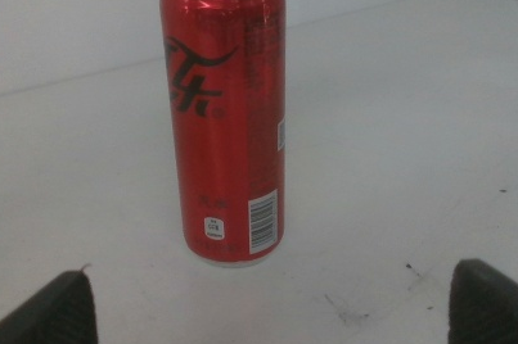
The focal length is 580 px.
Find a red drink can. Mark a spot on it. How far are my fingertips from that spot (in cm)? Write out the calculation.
Where the fingertips would meet: pixel (270, 312), depth: about 11.9 cm
Red drink can: pixel (223, 112), depth: about 26.3 cm
Ahead = object depth - fingertip depth = 26.3 - 11.9 = 14.4 cm
Right of the fingertips: about -1.7 cm
Down from the fingertips: about -5.3 cm
Total distance = sqrt(ahead^2 + right^2 + down^2) = sqrt(14.4^2 + (-1.7)^2 + (-5.3)^2) = 15.4 cm
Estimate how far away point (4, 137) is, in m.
0.458
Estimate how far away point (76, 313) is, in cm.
10.8
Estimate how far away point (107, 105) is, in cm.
50.5
